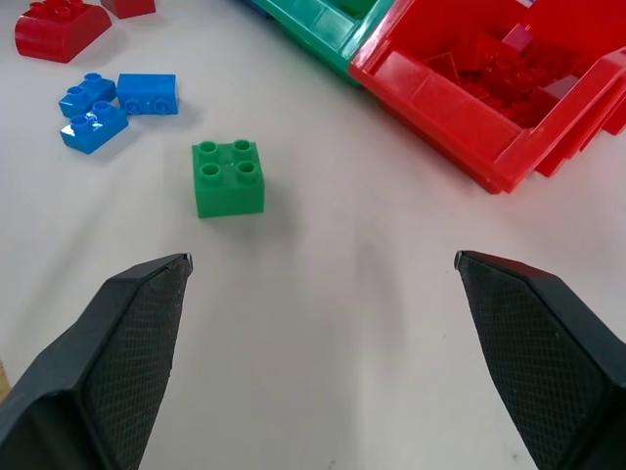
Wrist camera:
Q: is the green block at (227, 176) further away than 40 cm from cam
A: no
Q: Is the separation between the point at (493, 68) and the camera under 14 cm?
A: no
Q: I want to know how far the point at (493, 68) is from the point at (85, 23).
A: The distance separating the point at (493, 68) and the point at (85, 23) is roughly 27.2 cm.
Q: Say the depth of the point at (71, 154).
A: The point at (71, 154) is at a depth of 20.2 cm.
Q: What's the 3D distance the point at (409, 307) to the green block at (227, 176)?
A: Measured point to point, the point at (409, 307) and the green block at (227, 176) are 9.9 cm apart.
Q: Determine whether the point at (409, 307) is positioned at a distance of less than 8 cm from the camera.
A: no
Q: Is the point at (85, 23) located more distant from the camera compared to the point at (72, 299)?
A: yes
